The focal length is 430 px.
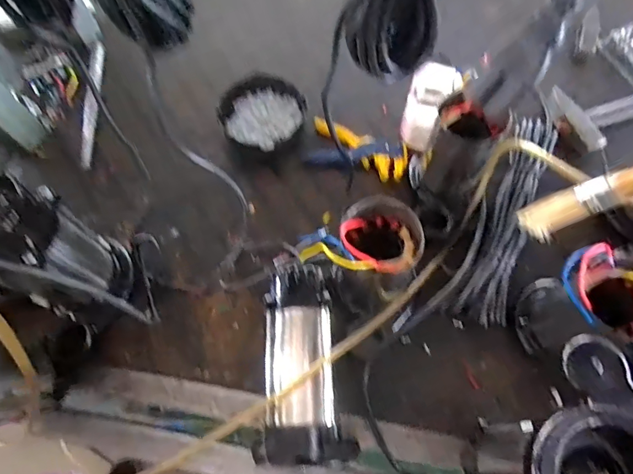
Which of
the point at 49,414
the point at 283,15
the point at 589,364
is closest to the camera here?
the point at 589,364

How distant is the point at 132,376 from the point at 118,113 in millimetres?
450

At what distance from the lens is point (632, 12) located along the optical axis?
2.789 feet

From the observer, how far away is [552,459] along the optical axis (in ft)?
1.085

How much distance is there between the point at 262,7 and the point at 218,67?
14.6 cm

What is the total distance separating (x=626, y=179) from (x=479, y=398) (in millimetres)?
393

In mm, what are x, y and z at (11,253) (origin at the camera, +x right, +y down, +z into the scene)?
(-298, 16, 418)

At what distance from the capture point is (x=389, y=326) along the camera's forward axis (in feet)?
1.940

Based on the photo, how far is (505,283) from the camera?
1.926ft

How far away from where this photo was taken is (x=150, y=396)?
1.887ft

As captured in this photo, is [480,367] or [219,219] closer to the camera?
[480,367]

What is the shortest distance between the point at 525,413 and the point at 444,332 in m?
0.141

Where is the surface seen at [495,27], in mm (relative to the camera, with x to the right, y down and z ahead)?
(412, -481, 984)

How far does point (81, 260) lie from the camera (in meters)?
0.544

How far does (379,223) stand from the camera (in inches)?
20.59

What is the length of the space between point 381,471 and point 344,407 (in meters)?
0.089

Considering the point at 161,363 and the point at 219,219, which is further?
the point at 219,219

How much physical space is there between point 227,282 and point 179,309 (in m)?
0.080

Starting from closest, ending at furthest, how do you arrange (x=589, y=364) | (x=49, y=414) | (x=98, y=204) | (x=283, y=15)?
1. (x=589, y=364)
2. (x=49, y=414)
3. (x=98, y=204)
4. (x=283, y=15)

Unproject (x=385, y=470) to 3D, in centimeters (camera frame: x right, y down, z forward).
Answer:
(8.7, 29.5, 54.0)

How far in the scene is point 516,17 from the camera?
0.947m

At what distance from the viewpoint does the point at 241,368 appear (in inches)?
23.32

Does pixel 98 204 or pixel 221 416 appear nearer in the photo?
pixel 221 416
